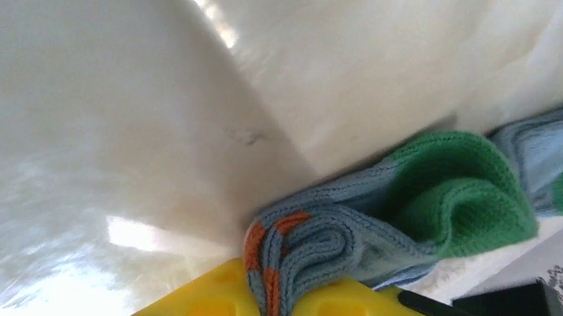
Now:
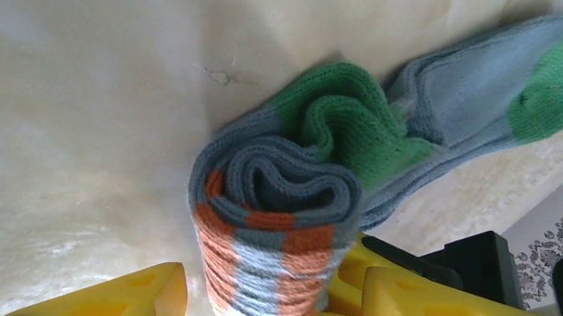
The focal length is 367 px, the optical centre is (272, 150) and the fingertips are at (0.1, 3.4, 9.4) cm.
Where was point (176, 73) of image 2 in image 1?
[186, 131]
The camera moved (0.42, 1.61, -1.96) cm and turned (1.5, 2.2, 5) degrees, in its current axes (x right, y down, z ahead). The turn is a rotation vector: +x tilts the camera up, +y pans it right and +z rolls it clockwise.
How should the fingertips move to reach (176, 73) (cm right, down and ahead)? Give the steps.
Same point in image 1: (186, 131)
Lens distortion: small
With the camera's turn undone = (186, 131) rotated by (-1.5, -2.2, -5) degrees = (170, 149)
Disparity in y = 149 − 73 = 76 px
Pixels from centre = 149 − 150 = -1 px
Depth = (focal length × move down − pixels from centre × move ahead) ÷ disparity = (367 × 1.61 − (-1) × (-1.96)) ÷ 76 = (590.87 − 1.96) ÷ 76 = 588.91 ÷ 76 = 7.7 cm
Right of the camera = (x − centre x) × depth ÷ focal length = (176 − 272) × 7.7 ÷ 367 = -2.0 cm
Down from the camera = (y − centre y) × depth ÷ focal length = (73 − 150) × 7.7 ÷ 367 = -1.6 cm
Offset = (right, down, depth) − fingertips = (-2.0, -1.6, 7.7) − (0.1, 3.4, 9.4) = (-2.1, -5.0, -1.7) cm
Is that point where the fingertips would close? no
